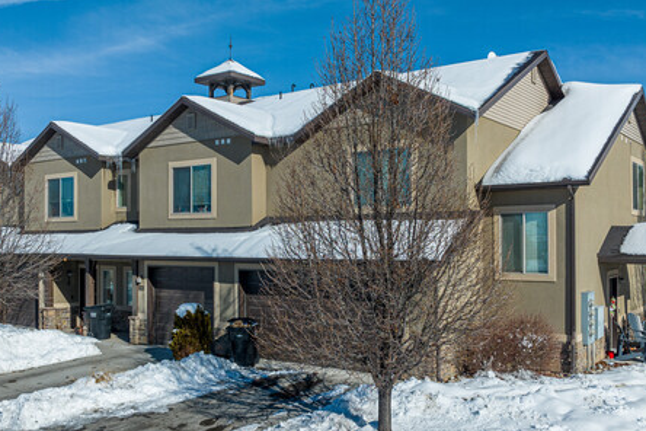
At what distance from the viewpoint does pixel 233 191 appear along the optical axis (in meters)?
18.3

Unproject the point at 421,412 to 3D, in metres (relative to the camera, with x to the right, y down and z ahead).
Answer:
(1.64, 3.30, 10.74)

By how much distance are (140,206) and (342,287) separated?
12.7 meters

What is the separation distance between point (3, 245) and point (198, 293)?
218 inches

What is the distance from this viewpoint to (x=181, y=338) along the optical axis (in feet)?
52.6

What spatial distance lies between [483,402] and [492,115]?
25.9 feet

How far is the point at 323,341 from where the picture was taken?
30.6ft

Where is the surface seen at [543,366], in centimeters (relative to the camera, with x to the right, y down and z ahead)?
(498, 341, 1459)

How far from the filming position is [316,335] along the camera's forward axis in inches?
391

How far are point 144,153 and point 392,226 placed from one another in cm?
1314

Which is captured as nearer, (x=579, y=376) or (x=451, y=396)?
(x=451, y=396)

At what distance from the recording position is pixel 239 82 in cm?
2599

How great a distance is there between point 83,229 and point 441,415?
15944 mm

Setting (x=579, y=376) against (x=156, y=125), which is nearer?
(x=579, y=376)

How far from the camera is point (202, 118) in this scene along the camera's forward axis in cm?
1894

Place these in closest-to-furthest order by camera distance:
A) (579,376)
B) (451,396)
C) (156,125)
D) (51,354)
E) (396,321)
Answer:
(396,321)
(451,396)
(579,376)
(51,354)
(156,125)

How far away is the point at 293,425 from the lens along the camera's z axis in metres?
10.2

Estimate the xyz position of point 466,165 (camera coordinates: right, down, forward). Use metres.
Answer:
(3.33, -1.17, 15.02)

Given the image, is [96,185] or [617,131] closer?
[617,131]

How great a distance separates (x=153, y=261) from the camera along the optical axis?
19.2 metres

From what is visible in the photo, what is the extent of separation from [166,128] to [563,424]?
14251 mm

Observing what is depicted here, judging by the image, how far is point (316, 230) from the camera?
31.6 ft

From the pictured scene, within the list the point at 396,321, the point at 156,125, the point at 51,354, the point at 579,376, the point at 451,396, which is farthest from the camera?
the point at 156,125
